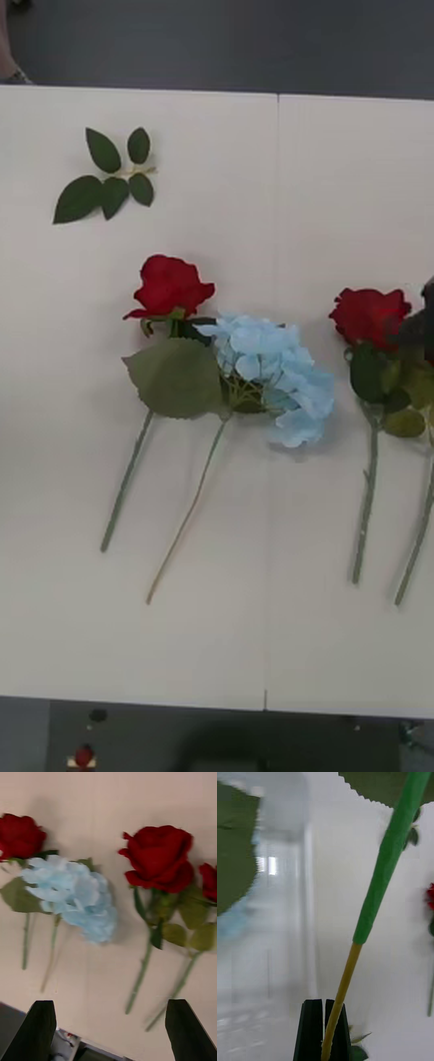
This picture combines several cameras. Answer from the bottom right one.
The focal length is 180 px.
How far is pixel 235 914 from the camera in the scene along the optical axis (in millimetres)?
280

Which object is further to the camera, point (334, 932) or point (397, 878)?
point (397, 878)

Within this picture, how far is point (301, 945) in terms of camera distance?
31.3cm

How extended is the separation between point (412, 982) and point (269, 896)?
36.2 cm

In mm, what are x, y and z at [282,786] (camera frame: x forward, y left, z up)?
(337, 81, 252)

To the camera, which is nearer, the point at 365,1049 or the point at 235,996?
the point at 235,996

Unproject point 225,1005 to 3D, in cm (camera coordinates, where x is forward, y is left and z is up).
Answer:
(25.7, 14.5, -13.0)

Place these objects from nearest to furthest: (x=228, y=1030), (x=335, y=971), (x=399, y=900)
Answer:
(x=228, y=1030)
(x=335, y=971)
(x=399, y=900)

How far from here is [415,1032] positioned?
390 mm

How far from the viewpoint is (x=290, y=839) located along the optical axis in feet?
1.084

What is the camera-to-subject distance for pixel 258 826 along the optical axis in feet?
1.011

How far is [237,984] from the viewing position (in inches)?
10.52

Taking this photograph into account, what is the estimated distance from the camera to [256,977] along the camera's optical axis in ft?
0.917

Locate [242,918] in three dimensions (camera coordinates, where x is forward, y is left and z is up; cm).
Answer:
(28.3, 13.1, -0.4)

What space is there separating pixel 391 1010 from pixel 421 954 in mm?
149

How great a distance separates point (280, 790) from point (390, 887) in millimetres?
304

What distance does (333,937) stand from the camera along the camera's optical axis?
340 millimetres

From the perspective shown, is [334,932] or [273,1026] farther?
[334,932]

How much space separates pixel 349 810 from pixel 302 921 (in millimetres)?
273

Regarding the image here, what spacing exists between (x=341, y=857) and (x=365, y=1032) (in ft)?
1.160

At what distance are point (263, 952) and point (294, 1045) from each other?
0.163 metres

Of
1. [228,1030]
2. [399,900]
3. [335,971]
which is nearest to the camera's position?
[228,1030]

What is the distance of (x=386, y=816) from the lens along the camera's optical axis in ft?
1.418
